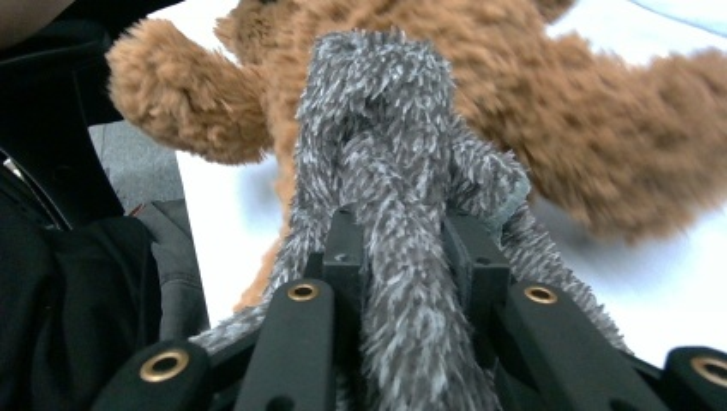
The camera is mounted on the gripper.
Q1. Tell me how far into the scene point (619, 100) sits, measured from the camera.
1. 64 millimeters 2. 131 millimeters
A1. 2

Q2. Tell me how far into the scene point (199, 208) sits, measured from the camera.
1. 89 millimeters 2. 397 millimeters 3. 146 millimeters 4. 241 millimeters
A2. 4

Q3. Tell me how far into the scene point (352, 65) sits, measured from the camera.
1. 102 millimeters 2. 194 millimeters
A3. 1

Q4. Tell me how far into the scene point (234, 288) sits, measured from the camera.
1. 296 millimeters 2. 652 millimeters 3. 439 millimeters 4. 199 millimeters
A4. 4

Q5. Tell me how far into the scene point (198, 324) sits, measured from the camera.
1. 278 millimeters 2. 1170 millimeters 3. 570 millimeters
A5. 1

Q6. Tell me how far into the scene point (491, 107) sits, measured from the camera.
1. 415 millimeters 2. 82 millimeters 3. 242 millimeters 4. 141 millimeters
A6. 4

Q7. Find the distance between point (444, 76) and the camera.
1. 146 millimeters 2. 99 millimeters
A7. 2

